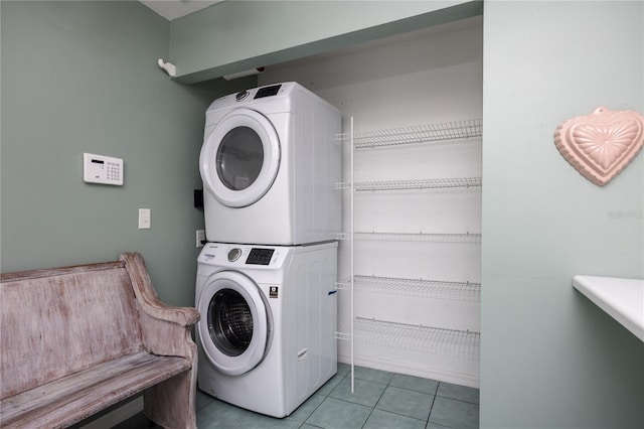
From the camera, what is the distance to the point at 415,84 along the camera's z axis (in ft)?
8.07

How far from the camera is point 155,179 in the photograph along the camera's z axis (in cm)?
212

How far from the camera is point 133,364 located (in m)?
1.59

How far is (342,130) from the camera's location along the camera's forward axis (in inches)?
105

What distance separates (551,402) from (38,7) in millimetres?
2822

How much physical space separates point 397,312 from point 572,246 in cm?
141

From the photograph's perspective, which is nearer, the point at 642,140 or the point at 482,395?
the point at 642,140

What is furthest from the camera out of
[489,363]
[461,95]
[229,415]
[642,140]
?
[461,95]

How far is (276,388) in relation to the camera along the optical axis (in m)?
1.84

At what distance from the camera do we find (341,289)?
105 inches

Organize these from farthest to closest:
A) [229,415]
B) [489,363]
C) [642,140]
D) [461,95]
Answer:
[461,95] > [229,415] > [489,363] > [642,140]

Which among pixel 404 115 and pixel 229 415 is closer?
pixel 229 415

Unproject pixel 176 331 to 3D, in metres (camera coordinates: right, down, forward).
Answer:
(-0.71, 0.58, 1.64)

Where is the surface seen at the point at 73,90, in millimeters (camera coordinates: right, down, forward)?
(-1257, -630, 1691)

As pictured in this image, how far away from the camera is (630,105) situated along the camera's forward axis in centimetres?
123

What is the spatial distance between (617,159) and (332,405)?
6.25 feet

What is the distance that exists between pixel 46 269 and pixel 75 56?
41.9 inches

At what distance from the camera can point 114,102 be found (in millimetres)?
1875

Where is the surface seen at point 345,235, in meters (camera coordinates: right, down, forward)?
(0.17, 0.15, 2.43)

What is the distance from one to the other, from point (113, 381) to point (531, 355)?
173 centimetres

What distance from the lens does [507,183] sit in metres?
1.39

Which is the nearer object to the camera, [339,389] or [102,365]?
[102,365]

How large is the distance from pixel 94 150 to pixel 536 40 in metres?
2.15
